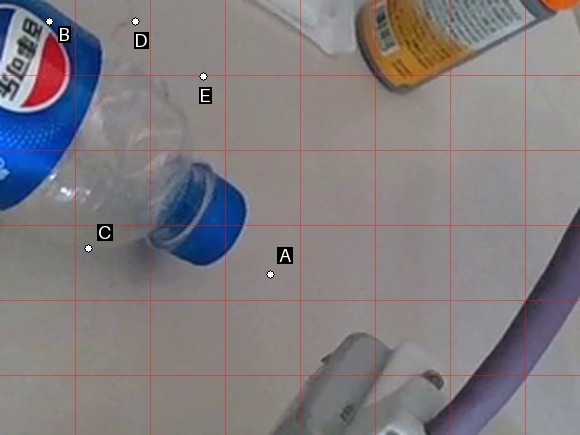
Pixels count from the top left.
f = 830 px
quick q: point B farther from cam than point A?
no

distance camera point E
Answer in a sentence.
It's 13.3 in away.

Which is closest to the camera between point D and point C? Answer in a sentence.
Point C is closer.

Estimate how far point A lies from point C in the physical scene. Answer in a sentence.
They're about 3.9 in apart.

